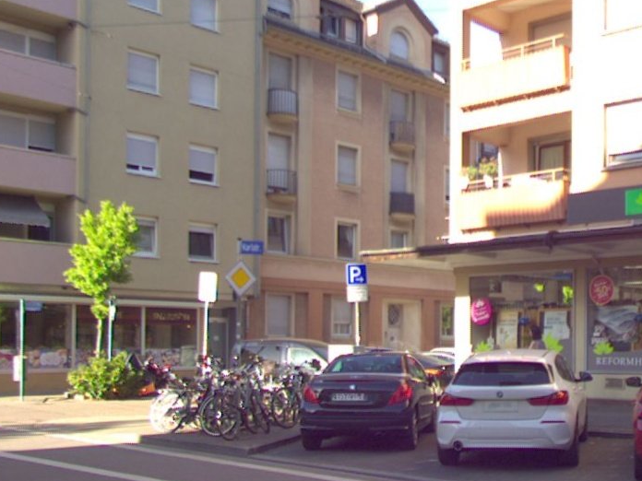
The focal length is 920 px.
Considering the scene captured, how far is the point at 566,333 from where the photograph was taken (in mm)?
19344

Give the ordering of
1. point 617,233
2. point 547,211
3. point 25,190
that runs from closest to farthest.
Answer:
1. point 617,233
2. point 547,211
3. point 25,190

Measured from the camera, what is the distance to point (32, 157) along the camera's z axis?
30.5m

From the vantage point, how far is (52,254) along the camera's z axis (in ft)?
100

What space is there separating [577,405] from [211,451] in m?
5.55

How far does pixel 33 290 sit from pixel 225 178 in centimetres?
807

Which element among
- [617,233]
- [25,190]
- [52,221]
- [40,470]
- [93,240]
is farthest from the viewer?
[52,221]

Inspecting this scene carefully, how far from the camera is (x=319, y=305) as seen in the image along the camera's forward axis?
38.5 meters

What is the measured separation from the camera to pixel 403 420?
12720 millimetres

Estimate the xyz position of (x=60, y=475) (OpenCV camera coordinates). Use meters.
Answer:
(-3.05, 2.73, 11.26)

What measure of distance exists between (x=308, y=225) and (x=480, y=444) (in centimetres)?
2804

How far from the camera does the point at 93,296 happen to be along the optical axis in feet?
92.7

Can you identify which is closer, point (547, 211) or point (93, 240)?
point (547, 211)

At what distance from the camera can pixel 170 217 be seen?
110 ft

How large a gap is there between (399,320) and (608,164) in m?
24.4

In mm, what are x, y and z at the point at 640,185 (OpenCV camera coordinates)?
(6452, -1105, 18028)

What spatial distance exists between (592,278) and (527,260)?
1.60 metres

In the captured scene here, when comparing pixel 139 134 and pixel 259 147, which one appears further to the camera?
pixel 259 147

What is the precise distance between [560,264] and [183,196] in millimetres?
17590

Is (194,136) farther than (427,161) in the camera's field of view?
No

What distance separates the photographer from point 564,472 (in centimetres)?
1072

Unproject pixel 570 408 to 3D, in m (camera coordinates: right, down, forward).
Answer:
(3.02, 1.97, 10.72)

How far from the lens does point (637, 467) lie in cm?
978
